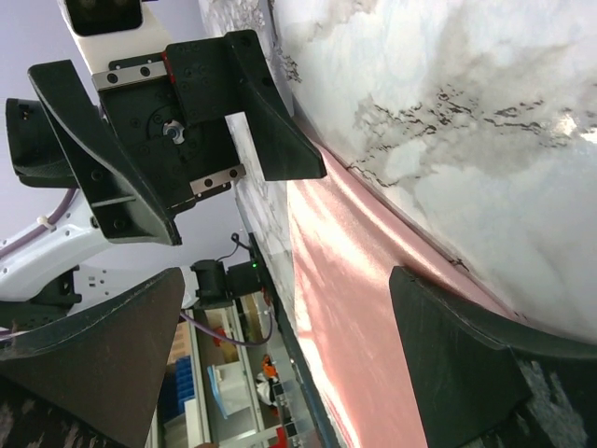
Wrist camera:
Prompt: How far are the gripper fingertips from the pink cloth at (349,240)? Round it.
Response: 5 cm

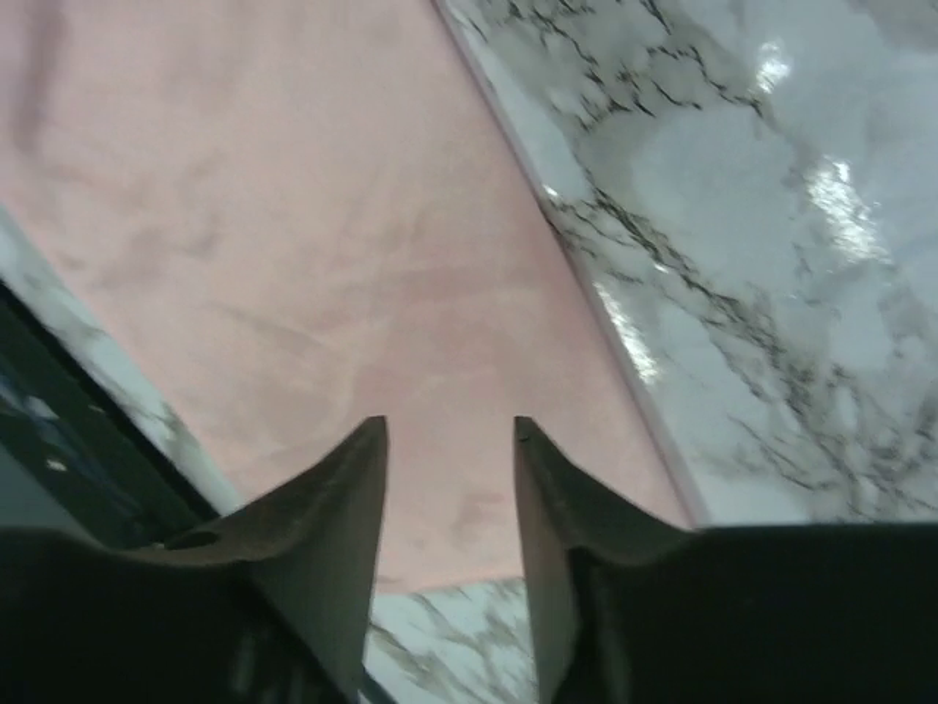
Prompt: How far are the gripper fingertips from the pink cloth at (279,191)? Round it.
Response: 14 cm

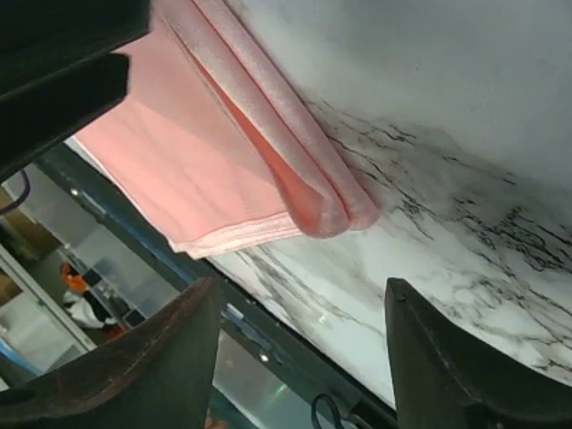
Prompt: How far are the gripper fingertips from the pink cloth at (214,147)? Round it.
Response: 9 cm

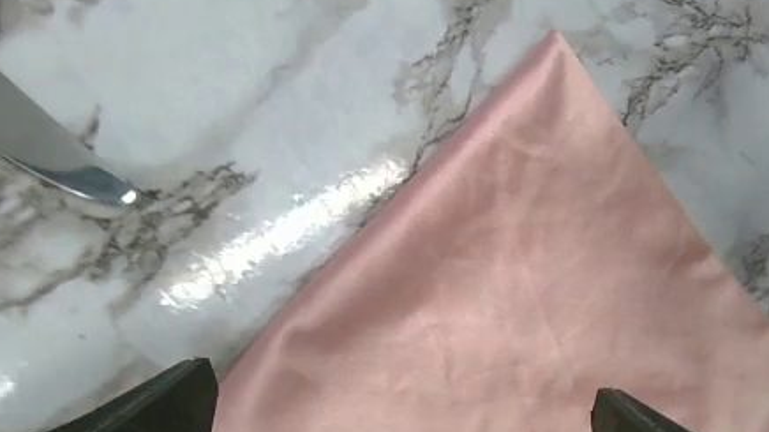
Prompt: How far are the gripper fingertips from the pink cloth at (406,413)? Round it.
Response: 14 cm

